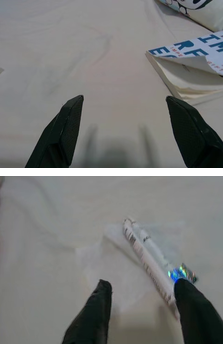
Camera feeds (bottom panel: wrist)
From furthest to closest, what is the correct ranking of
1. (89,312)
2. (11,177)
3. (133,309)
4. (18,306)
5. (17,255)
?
1. (11,177)
2. (17,255)
3. (18,306)
4. (133,309)
5. (89,312)

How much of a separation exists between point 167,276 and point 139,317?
0.173 ft

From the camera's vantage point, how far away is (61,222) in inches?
11.94

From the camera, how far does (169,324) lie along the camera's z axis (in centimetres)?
17.4

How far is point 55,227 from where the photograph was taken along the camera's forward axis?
0.988 feet

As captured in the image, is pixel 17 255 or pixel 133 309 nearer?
pixel 133 309

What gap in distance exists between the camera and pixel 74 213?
1.000 ft

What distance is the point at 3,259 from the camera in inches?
11.81

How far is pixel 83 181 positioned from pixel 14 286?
21.1cm

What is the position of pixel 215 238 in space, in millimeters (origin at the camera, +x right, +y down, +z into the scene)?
(117, -24, 204)

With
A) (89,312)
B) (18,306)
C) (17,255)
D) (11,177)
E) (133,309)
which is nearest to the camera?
(89,312)

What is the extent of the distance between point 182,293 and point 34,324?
18.9 centimetres

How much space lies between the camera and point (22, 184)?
0.400 meters

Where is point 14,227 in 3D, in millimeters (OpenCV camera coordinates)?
(-163, -53, 333)

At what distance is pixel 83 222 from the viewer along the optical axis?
0.286m

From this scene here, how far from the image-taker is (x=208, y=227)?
214 millimetres

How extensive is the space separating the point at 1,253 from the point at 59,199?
0.423 feet

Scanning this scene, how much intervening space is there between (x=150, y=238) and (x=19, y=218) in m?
0.242

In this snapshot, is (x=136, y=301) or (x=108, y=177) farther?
(x=108, y=177)

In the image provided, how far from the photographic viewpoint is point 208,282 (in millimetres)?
181

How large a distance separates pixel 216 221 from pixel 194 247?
0.046 meters

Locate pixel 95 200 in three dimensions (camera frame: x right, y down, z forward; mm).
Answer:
(-25, -95, 307)

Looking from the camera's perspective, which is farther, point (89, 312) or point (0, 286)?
point (0, 286)
